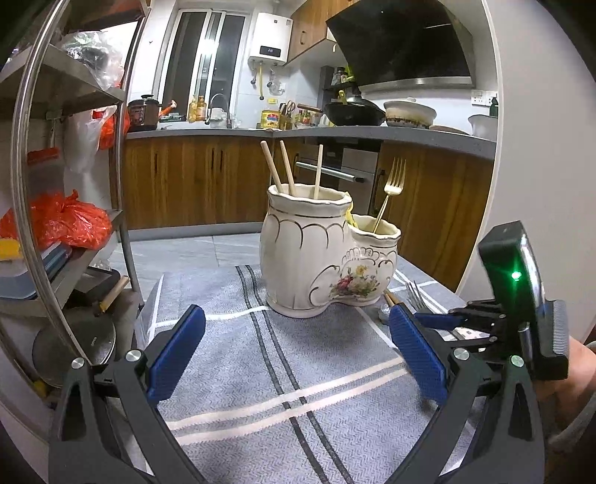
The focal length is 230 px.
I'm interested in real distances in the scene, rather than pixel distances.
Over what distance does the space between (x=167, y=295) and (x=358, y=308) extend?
23.6cm

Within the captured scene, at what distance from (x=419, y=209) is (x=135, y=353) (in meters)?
0.651

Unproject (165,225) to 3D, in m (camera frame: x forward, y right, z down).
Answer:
(1.454, -0.924, -0.137)

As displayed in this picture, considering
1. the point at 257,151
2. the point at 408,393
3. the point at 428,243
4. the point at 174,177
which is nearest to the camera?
the point at 408,393

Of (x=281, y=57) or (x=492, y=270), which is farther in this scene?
(x=281, y=57)

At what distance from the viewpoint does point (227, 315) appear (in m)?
0.232

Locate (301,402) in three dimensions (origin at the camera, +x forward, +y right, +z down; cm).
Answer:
(14.9, 0.5, 12.4)

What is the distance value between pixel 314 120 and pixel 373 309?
1.868m

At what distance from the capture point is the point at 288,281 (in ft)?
0.719

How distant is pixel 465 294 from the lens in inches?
13.63

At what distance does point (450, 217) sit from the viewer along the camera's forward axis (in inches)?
18.46

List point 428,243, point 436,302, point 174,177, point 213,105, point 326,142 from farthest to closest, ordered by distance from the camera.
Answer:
point 213,105 > point 174,177 > point 326,142 > point 428,243 > point 436,302

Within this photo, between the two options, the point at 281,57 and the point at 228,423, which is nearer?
the point at 228,423

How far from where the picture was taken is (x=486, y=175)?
0.357 meters

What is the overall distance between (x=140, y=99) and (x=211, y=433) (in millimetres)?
1849

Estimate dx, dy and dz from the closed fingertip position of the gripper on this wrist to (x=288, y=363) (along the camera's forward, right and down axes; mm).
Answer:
(56, -5, 72)

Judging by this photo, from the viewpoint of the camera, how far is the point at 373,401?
150 millimetres

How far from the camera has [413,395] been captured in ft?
0.498

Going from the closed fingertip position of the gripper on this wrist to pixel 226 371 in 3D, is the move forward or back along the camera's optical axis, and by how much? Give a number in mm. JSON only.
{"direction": "forward", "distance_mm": 36}

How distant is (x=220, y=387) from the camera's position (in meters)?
0.151

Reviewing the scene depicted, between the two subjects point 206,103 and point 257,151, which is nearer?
point 257,151

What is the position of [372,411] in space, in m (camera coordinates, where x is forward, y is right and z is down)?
(0.141, 0.062, 0.135)

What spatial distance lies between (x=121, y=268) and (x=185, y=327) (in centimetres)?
142.7

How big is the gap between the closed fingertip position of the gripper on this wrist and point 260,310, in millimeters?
129

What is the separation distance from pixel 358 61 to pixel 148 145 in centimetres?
148.9

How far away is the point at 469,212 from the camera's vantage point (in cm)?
41.6

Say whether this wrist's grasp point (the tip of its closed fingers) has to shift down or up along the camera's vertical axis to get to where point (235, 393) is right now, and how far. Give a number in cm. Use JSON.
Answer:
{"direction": "down", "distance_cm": 8.2}
